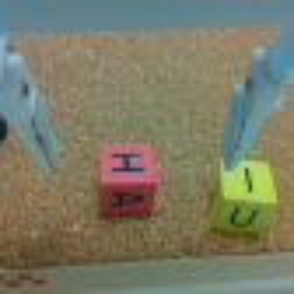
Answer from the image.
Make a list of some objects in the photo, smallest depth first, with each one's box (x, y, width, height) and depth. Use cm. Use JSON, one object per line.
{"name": "yellow letter cube", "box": [210, 158, 66, 76], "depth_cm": 23.1}
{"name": "red letter cube", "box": [98, 144, 60, 70], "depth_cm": 23.5}

